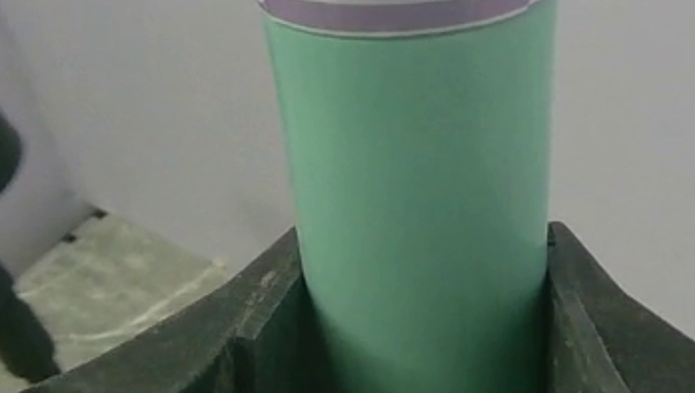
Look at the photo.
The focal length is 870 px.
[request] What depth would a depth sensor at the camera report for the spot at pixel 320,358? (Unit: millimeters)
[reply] 121
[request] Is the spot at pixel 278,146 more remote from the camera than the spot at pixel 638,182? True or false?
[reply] true
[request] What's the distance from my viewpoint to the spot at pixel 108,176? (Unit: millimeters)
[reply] 674
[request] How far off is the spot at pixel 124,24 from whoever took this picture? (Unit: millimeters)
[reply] 528
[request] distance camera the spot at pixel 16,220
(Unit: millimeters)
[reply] 700
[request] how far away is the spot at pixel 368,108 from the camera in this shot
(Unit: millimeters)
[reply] 93
